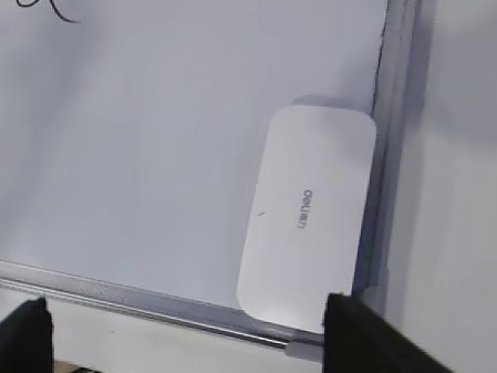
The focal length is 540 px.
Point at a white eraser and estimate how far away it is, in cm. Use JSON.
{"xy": [299, 259], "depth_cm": 30.3}
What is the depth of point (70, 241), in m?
0.38
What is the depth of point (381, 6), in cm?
36.0
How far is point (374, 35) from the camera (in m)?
0.36
